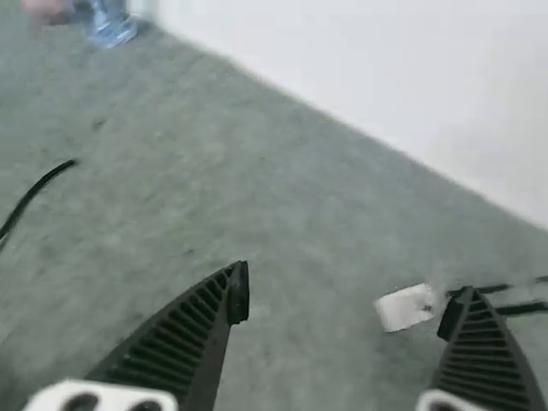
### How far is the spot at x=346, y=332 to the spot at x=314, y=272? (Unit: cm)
5.7

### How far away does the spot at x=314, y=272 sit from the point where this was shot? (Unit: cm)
34.6

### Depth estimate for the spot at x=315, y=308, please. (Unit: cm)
33.4

